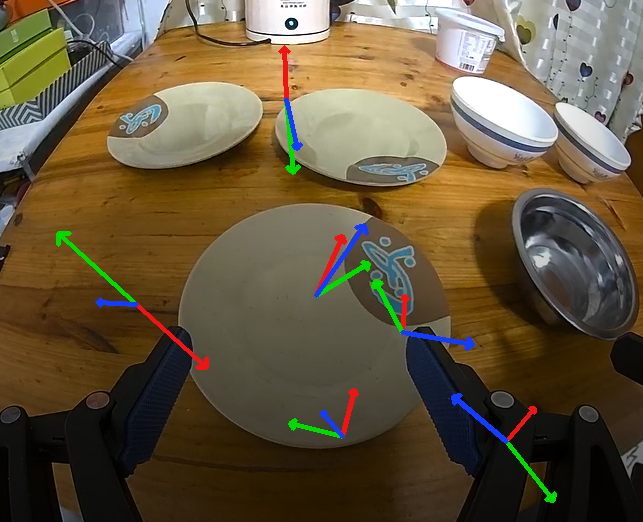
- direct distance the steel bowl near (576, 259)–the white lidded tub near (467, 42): 37.1 centimetres
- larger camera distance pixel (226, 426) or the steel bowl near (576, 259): the steel bowl near (576, 259)
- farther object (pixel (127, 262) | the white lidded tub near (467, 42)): the white lidded tub near (467, 42)
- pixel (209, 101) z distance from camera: 30.0 centimetres
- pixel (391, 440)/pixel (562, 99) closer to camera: pixel (391, 440)
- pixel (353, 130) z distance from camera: 28.7 centimetres
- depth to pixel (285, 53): 42.0 centimetres
